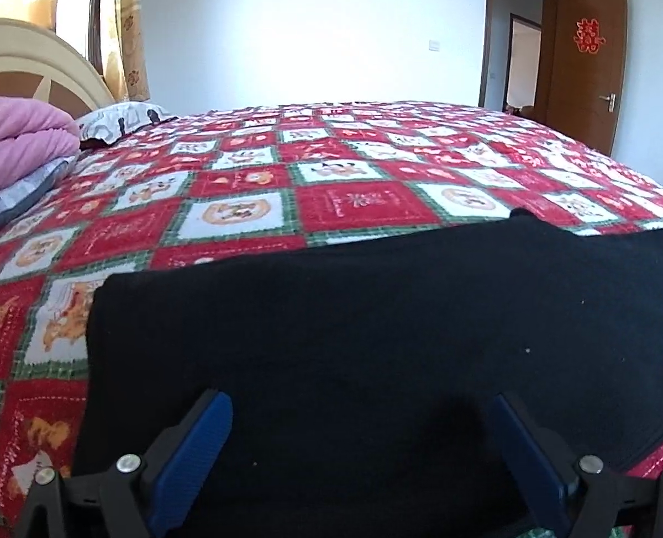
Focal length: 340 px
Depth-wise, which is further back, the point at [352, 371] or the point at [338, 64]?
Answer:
the point at [338, 64]
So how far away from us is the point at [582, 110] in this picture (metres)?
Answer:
1.99 meters
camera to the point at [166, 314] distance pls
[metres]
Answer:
0.12 meters
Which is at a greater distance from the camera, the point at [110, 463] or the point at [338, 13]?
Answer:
the point at [338, 13]
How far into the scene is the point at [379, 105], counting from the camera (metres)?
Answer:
1.21 meters
